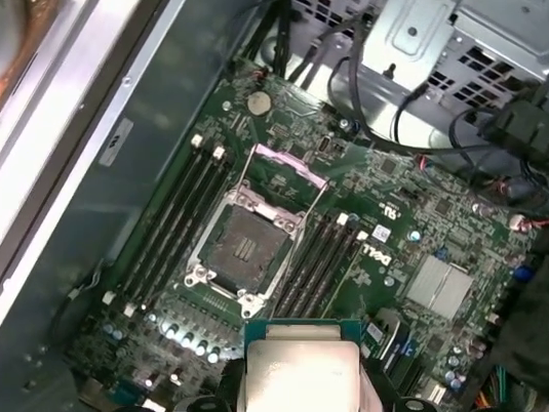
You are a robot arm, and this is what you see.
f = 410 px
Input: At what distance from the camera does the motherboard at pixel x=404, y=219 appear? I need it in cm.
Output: Its depth is about 35.1 centimeters.
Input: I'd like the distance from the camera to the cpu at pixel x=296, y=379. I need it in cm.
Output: It's about 15.1 centimeters away.
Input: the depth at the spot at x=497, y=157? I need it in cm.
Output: About 34.9 centimeters.
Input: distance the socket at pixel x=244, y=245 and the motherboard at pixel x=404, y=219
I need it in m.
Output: 0.140 meters or so.
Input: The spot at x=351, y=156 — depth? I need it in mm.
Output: Approximately 353 millimeters.
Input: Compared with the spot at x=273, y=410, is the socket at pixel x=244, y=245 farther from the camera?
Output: Yep
